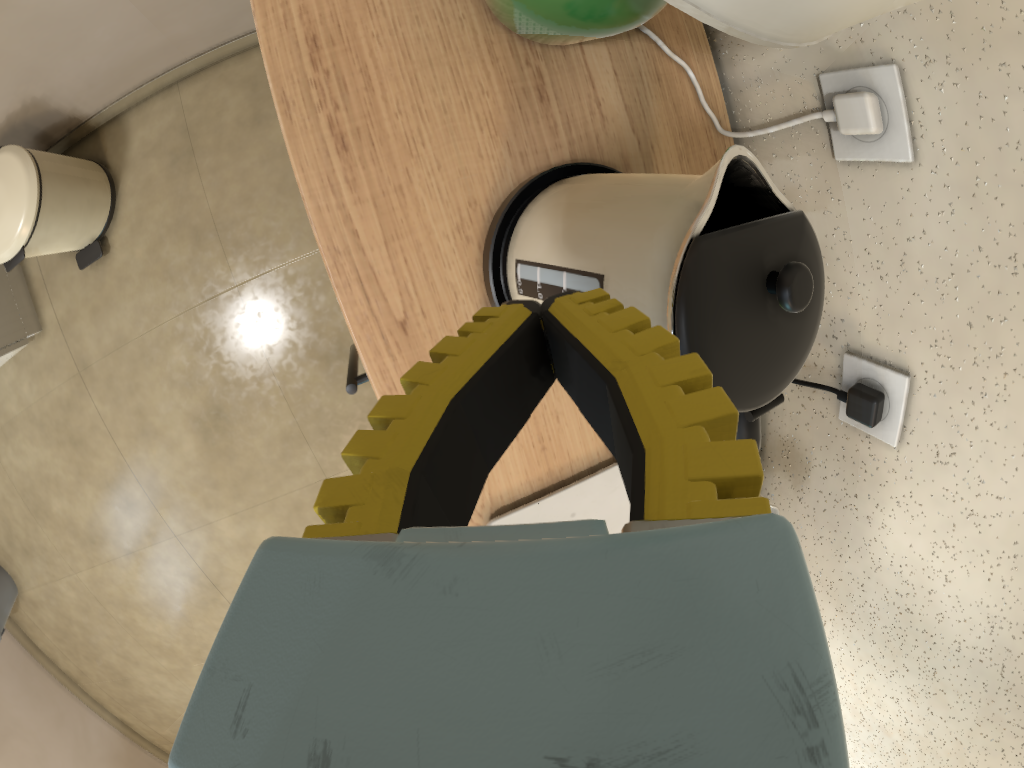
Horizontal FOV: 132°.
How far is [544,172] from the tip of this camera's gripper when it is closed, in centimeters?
25.1

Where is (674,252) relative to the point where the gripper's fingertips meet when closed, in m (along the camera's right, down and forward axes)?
(0.061, -0.045, 0.046)

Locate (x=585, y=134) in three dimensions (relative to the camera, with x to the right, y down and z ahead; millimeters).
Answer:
(66, -224, 354)

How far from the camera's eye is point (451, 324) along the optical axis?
1.229 feet

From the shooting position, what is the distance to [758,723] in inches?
1.08

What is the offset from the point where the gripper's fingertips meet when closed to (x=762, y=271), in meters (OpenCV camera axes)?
(0.107, -0.039, 0.045)

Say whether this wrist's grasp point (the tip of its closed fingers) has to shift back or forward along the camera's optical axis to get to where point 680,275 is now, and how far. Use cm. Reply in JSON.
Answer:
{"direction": "forward", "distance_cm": 4.2}

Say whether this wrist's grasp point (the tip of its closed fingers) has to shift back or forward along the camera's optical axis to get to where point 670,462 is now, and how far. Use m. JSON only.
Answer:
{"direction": "back", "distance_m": 0.070}

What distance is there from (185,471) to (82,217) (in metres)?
0.77

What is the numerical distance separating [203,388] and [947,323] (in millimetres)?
1438

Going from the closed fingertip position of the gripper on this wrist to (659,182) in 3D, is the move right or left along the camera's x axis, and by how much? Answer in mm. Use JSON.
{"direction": "right", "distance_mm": 70}

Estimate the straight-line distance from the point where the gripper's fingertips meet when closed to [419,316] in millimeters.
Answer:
245

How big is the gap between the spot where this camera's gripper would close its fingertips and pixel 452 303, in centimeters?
24.4

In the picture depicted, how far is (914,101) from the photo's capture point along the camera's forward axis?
0.20 meters

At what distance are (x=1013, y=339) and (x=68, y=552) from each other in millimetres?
2247

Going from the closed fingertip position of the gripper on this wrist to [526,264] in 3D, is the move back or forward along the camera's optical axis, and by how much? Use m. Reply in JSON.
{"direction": "forward", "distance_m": 0.168}

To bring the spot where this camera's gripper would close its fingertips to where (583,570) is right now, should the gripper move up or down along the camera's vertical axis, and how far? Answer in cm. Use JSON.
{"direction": "down", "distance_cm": 3.5}

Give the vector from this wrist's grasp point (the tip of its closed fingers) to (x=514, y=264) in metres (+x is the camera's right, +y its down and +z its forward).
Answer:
(-0.010, -0.075, 0.187)

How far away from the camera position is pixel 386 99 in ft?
0.97

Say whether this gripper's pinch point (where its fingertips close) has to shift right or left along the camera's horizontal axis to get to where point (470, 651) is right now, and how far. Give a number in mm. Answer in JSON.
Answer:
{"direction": "left", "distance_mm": 16}
